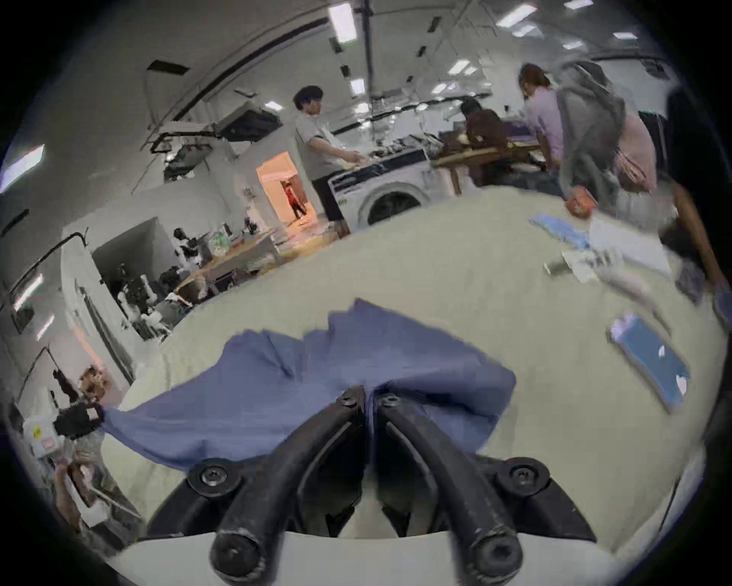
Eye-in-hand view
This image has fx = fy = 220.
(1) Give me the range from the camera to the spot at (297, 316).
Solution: I'd say 49.5 cm.
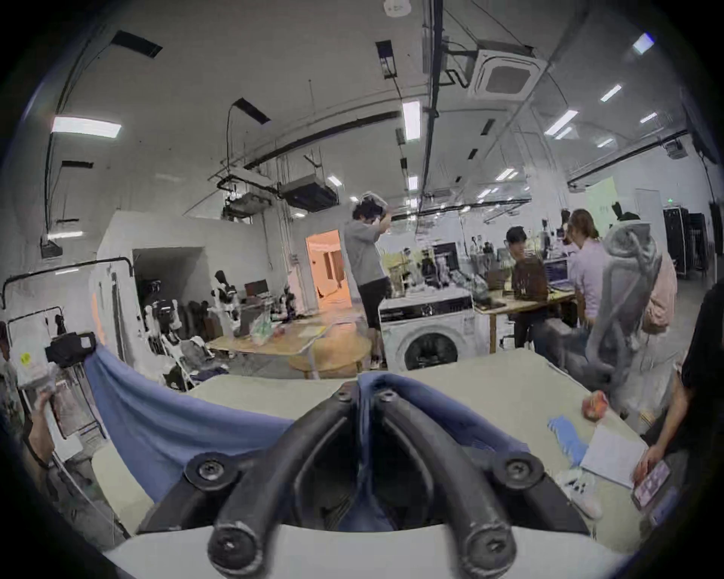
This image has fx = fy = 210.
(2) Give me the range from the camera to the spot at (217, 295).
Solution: I'd say 319.7 cm.
